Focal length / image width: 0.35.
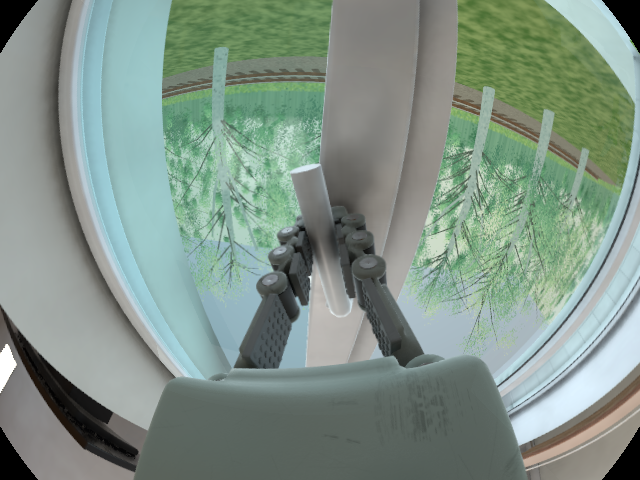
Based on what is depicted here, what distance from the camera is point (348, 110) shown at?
0.132m

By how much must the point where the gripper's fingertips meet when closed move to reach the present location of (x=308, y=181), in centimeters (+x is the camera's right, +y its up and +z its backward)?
(-0.9, 2.7, 3.7)

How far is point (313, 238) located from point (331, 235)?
0.011 m

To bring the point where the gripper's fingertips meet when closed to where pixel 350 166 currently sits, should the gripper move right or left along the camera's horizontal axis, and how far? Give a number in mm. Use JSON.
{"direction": "right", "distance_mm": 19}

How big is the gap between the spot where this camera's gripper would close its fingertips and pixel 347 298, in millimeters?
51

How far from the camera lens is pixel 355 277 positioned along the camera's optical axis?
3.59 inches

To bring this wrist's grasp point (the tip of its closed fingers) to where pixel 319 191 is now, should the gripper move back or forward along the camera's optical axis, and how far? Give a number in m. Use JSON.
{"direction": "back", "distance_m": 0.032}

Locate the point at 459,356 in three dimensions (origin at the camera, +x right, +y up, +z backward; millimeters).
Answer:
(30, -25, -37)

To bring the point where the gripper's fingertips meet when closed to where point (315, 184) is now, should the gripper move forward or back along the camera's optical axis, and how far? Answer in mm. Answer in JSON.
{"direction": "back", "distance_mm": 35}

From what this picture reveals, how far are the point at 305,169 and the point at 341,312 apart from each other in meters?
0.106

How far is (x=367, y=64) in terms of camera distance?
0.372ft

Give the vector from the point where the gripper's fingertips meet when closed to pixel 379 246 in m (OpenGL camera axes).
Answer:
(0.048, -0.009, -0.034)

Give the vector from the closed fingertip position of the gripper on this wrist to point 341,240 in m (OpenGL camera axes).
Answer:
(0.009, -0.004, 0.031)

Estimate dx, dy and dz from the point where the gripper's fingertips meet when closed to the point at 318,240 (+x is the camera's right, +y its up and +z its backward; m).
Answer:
(-0.003, -0.004, 0.019)

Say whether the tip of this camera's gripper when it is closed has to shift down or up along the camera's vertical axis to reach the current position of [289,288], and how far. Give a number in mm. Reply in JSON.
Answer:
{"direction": "down", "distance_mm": 26}

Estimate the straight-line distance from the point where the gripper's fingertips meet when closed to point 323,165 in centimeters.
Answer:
5.0

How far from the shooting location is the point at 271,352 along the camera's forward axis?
0.255 ft

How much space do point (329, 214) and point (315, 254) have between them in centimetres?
2.7

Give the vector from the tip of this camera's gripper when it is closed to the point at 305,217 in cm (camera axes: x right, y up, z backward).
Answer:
(-1.1, 0.9, 2.4)

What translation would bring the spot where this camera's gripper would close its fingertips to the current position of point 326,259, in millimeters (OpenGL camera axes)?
(1, -16, 13)
